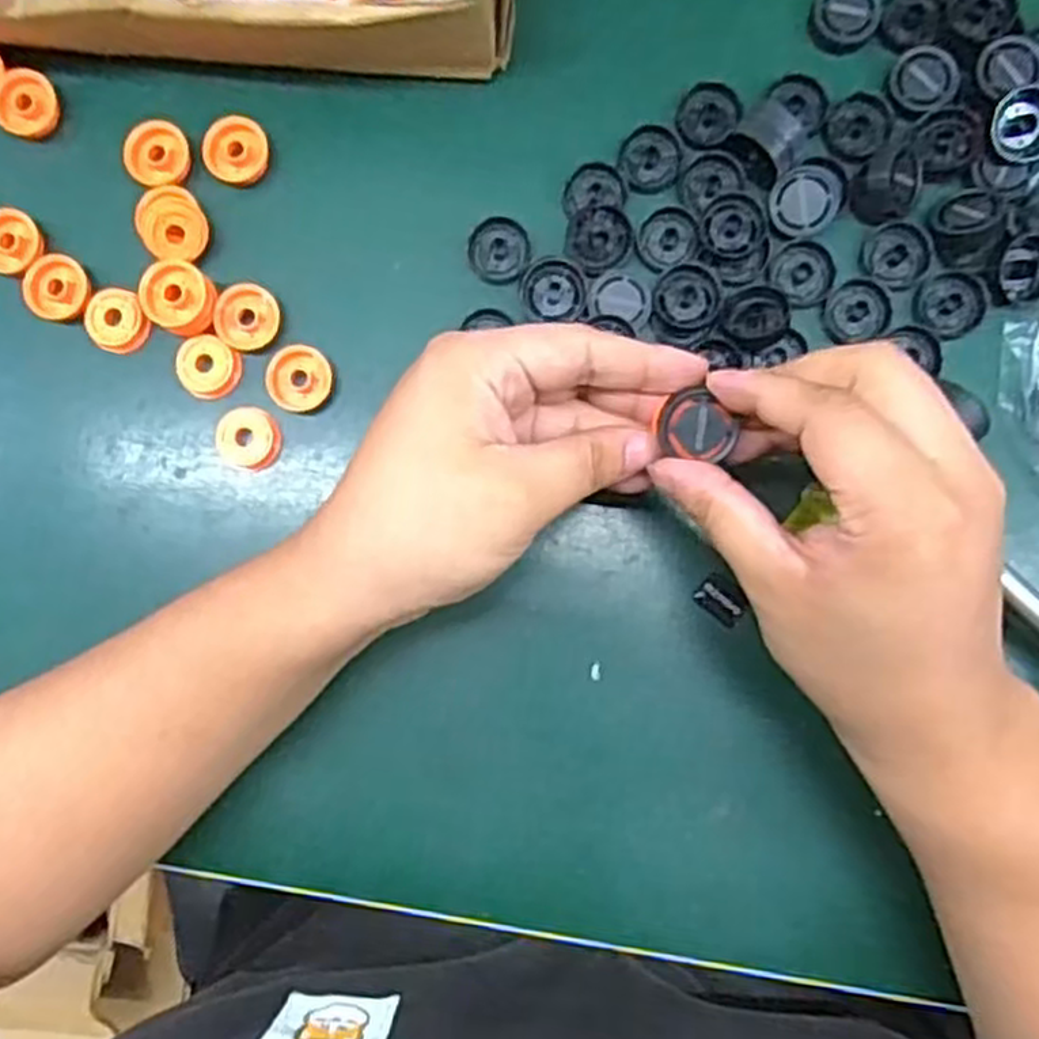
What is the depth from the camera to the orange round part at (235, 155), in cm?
39.2
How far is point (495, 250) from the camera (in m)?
0.387
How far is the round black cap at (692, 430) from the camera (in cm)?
31.4
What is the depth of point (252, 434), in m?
0.385
